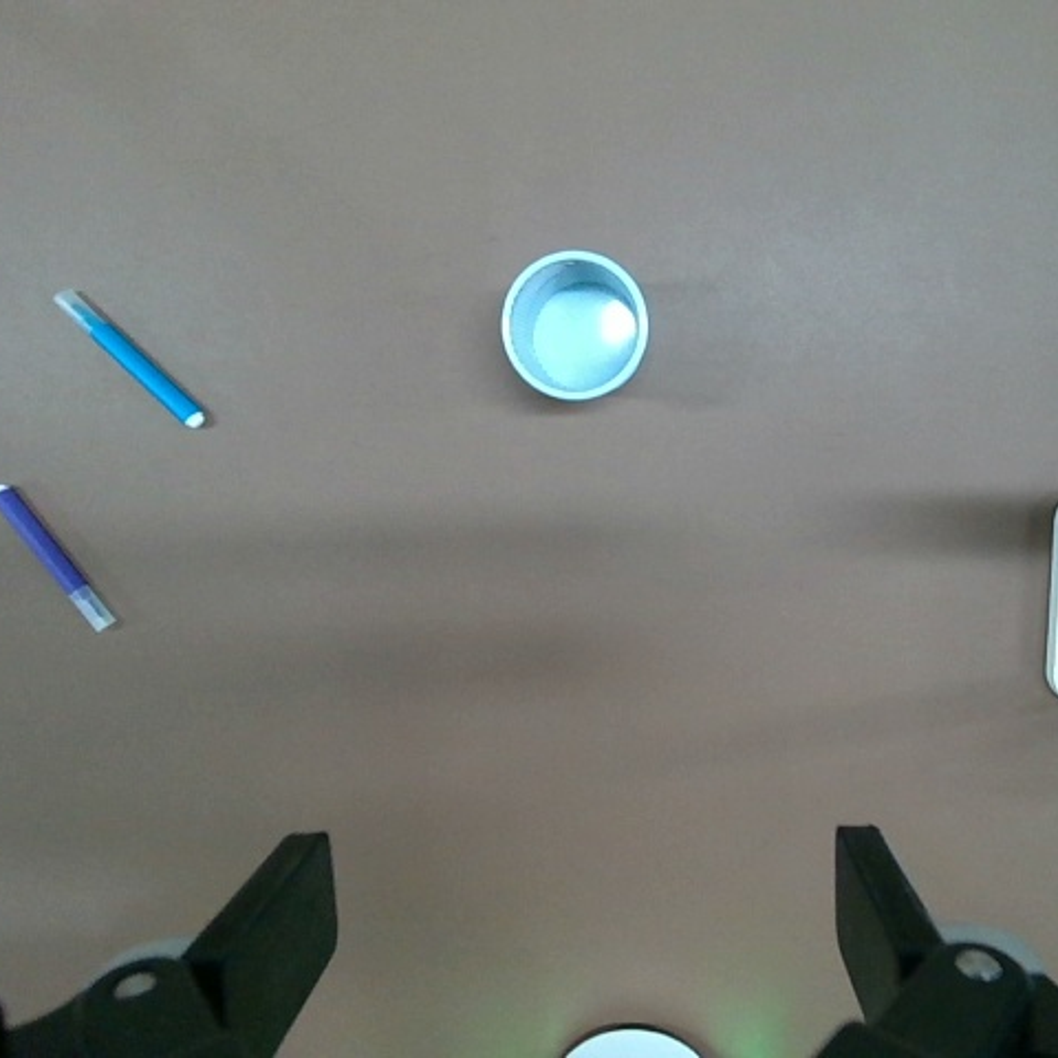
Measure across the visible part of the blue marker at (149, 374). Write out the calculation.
Actual size ≈ 14.0 cm
Edge pixels: (60, 292), (202, 424)
Size in the image = sqrt((202 - 60)^2 + (424 - 292)^2) = 194 px
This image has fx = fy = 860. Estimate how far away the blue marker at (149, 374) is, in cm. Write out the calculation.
Depth = focal length * actual size / size in the image = 860 * 14.0 / 194 = 62.1 cm
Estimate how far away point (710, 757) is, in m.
0.670
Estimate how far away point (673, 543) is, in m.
0.641
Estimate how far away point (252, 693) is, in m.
0.671
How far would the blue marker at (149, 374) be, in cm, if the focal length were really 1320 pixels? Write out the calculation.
Depth = focal length * actual size / size in the image = 1320 * 14.0 / 194 = 95.3 cm
